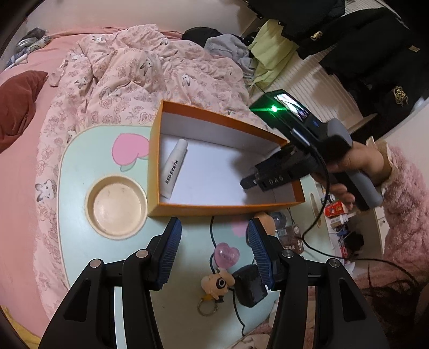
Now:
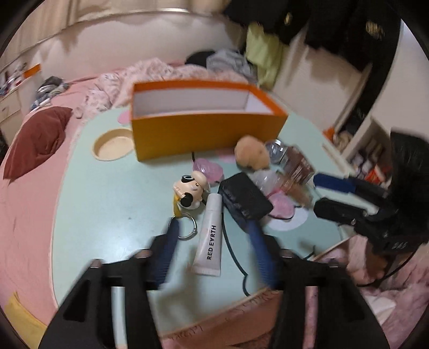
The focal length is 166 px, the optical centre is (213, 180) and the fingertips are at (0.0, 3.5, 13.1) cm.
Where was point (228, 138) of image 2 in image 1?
[246, 211]
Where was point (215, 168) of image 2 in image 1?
[234, 253]
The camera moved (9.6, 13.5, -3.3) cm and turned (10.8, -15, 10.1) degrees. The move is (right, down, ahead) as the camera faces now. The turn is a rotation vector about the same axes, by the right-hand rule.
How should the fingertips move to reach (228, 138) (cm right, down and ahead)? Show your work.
Match in image 1: (246, 211)
Lens distortion: small
Corrected for the turn = (246, 211) rotated by (-10.8, 15, -10.1) degrees = (307, 238)
Shift in y = 238 - 138 = 100 px
Pixels from centre = 238 - 180 = 58 px
Depth = (focal length * move down - pixels from centre * move ahead) / shift = (166 * 13.5 - 58 * (-3.3)) / 100 = (2241 - (-191.4)) / 100 = 2432.4 / 100 = 24.3 cm
Right of the camera = (x - centre x) * depth / focal length = (228 - 213) * 24.3 / 166 = 2.2 cm
Down from the camera = (y - centre y) * depth / focal length = (138 - 180) * 24.3 / 166 = -6.1 cm
Offset = (right, down, depth) - fingertips = (2.2, -6.1, 24.3) - (0.0, 3.5, 13.1) = (2.2, -9.6, 11.2) cm
Is that point where the fingertips would close? no
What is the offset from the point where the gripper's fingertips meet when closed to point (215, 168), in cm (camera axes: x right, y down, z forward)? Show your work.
Match in image 1: (234, 253)
Lens distortion: small
Corrected for the turn = (234, 253) rotated by (-10.8, 15, -10.1) degrees = (305, 293)
Shift in y = 293 - 168 = 125 px
Pixels from centre = 293 - 180 = 113 px
Depth = (focal length * move down - pixels from centre * move ahead) / shift = (166 * 13.5 - 113 * (-3.3)) / 125 = (2241 - (-372.9)) / 125 = 2613.9 / 125 = 20.9 cm
Right of the camera = (x - centre x) * depth / focal length = (215 - 213) * 20.9 / 166 = 0.3 cm
Down from the camera = (y - centre y) * depth / focal length = (168 - 180) * 20.9 / 166 = -1.5 cm
Offset = (right, down, depth) - fingertips = (0.3, -1.5, 20.9) - (0.0, 3.5, 13.1) = (0.3, -5.0, 7.8) cm
Is that point where the fingertips would close? no
